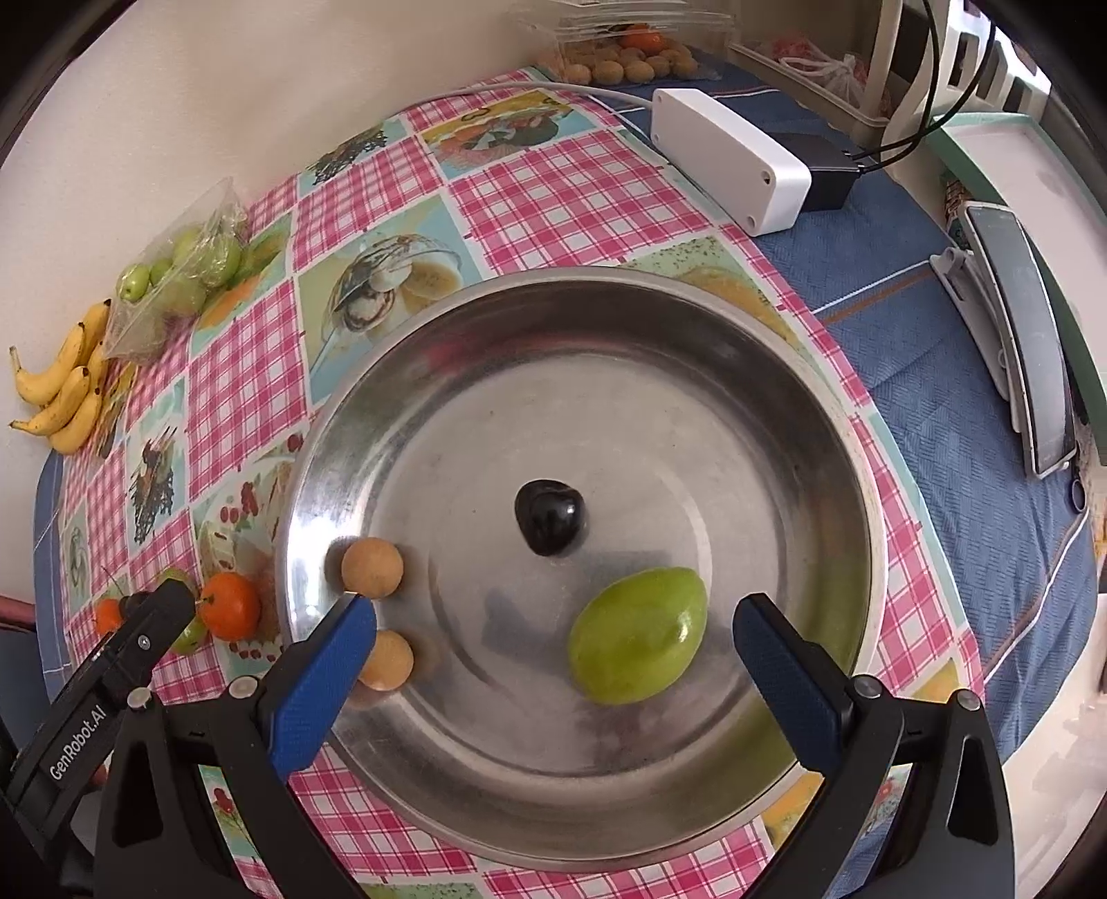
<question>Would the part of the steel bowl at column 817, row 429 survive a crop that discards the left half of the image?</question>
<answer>yes</answer>
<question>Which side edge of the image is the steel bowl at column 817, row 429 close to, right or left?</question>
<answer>right</answer>
